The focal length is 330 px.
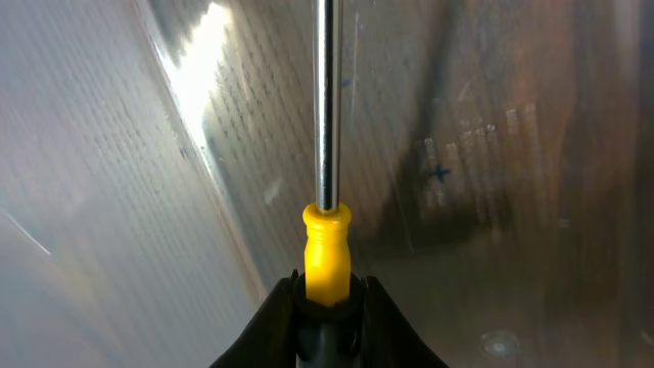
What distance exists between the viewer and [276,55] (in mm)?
96

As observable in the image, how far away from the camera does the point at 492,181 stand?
96mm

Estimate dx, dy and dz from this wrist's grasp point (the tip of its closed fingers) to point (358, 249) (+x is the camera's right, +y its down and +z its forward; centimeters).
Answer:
(1.2, -1.2, 1.7)

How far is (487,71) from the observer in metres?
0.086

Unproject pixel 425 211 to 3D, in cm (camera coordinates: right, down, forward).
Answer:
(3.2, 0.9, 10.3)

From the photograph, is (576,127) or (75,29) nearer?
(576,127)

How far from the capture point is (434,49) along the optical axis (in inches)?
3.44

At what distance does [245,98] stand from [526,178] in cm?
8.6

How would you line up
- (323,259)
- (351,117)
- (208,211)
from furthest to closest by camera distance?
1. (208,211)
2. (351,117)
3. (323,259)

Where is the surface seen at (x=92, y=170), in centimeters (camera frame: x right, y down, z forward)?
(-8.8, -0.5, 12.5)

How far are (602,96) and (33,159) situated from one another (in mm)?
191

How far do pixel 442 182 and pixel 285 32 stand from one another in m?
0.063

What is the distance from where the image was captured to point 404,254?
0.358 feet

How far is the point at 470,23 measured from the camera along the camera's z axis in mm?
84

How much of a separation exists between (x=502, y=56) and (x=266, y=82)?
6.5cm

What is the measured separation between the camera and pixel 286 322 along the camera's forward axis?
7.3 cm

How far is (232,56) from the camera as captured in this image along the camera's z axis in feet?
0.324

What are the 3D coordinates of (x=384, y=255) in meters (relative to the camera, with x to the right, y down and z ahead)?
(0.020, 0.024, 0.111)

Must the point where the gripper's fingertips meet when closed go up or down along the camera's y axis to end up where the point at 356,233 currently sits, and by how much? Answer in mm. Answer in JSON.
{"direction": "up", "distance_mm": 18}

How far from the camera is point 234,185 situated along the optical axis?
0.375 ft

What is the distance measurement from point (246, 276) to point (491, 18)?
0.114 metres

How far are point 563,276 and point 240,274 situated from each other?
0.109m

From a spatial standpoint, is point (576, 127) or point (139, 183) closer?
point (576, 127)

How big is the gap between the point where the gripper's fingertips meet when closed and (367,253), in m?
0.025

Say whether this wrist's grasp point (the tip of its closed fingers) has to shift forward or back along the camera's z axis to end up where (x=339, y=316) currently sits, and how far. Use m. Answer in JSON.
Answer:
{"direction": "back", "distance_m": 0.020}

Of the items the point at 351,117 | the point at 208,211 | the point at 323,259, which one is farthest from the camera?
the point at 208,211
